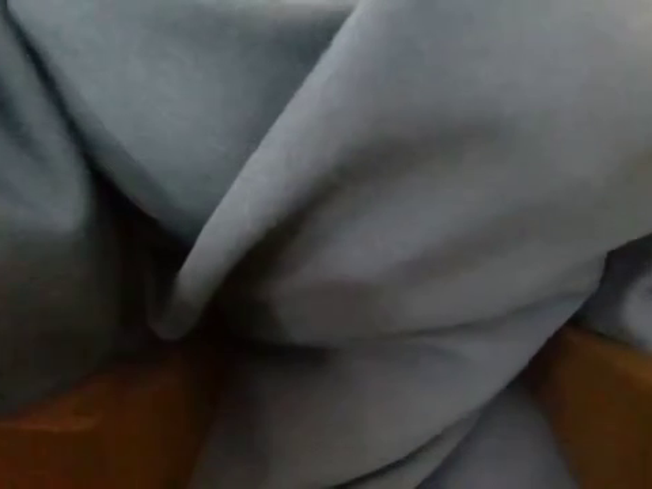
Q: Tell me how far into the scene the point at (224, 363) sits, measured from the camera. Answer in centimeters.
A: roughly 10.0 centimeters
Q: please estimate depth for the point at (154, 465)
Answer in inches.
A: roughly 2.8 inches
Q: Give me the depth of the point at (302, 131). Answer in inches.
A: roughly 2.5 inches
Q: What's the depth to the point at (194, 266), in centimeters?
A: roughly 7.4 centimeters
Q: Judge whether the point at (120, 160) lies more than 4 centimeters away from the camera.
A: yes
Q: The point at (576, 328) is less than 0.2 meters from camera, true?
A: yes
